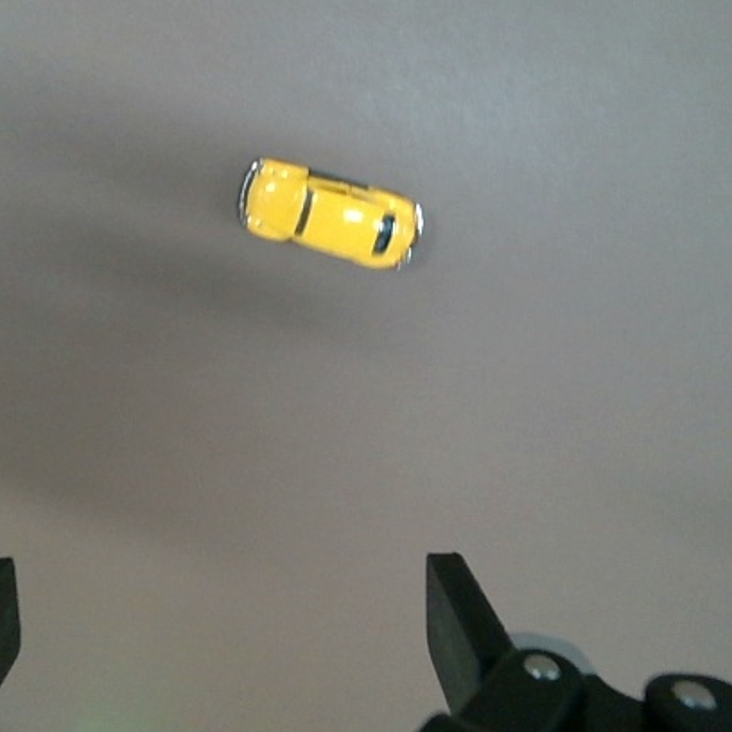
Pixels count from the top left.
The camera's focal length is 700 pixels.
Input: From this vantage point, how far off is the car in cm?
Output: 40.3 cm.
Input: How much up-down offset separates the car from the TCP's approach line in the tool frame in cm?
Output: 8.5 cm up.
Input: Estimate how far the car sits to the left or right of the gripper tips. I need it in cm.
Output: 5.4 cm right.
